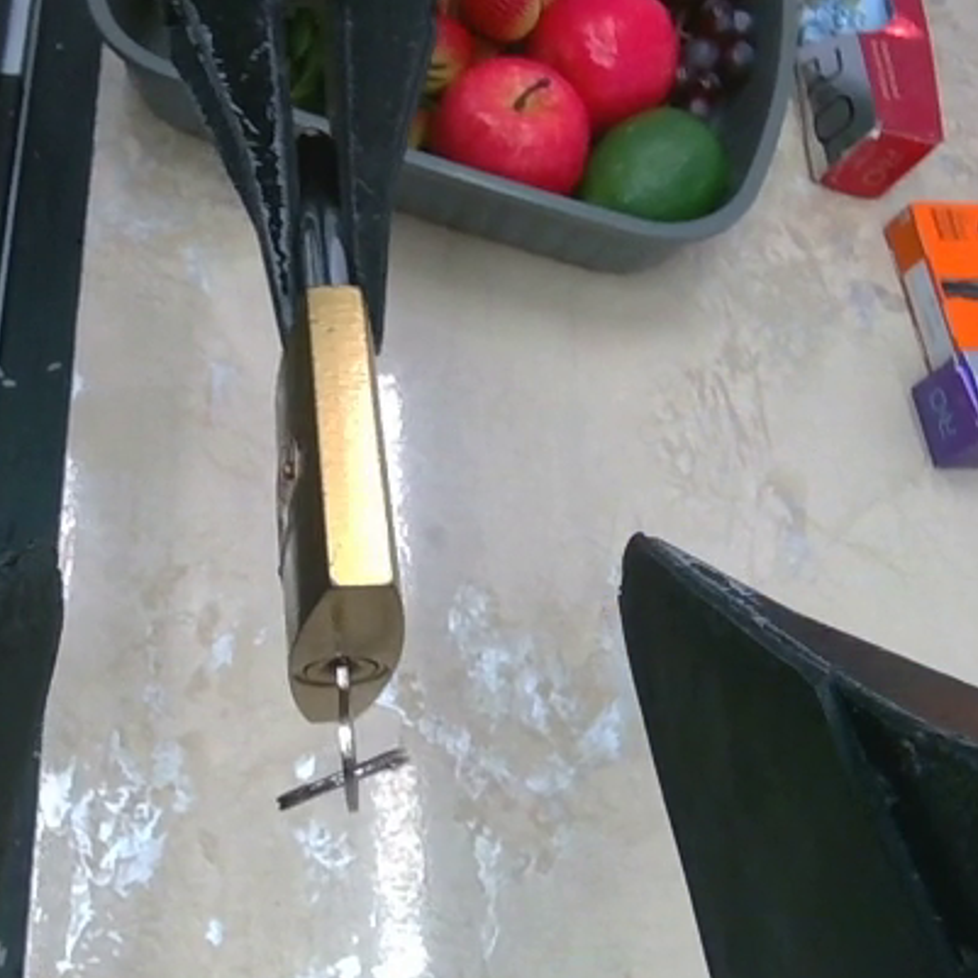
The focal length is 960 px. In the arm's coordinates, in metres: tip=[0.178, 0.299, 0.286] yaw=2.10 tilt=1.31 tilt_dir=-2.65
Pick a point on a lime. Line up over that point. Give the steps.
Lime: at (659, 162)
Going straight down, the gripper lands at: (339, 559)
Offset right in the image ≈ 0.177 m
Offset up in the image ≈ 0.272 m
Image right, in the arm's axes = (cos(yaw), sin(yaw)) = (cos(2.10), sin(2.10)) = (-0.505, 0.863)
Image up, in the arm's axes = (-sin(yaw), cos(yaw)) = (-0.863, -0.505)
Move = offset right × image right + offset up × image up = 0.177 × (-0.505, 0.863) + 0.272 × (-0.863, -0.505) = (-0.324, 0.015) m
Target = tip + move = (0.178, 0.299) + (-0.324, 0.015) = (-0.146, 0.314) m
Length of the move = √((-0.324)² + 0.015²) = 0.324 m
Lined up to begin with (within 0.02 m)? 0.324 ≥ 0.02, so no
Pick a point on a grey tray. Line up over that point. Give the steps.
Grey tray: at (574, 235)
Going straight down, the gripper lands at: (339, 559)
Offset right in the image ≈ 0.139 m
Offset up in the image ≈ 0.242 m
Image right, in the arm's axes = (cos(yaw), sin(yaw)) = (cos(2.10), sin(2.10)) = (-0.505, 0.863)
Image up, in the arm's axes = (-sin(yaw), cos(yaw)) = (-0.863, -0.505)
Move = offset right × image right + offset up × image up = 0.139 × (-0.505, 0.863) + 0.242 × (-0.863, -0.505) = (-0.279, -0.002) m
Target = tip + move = (0.178, 0.299) + (-0.279, -0.002) = (-0.101, 0.297) m
Length of the move = √((-0.279)² + (-0.002)²) = 0.279 m
Lined up to begin with (within 0.02 m)? 0.279 ≥ 0.02, so no
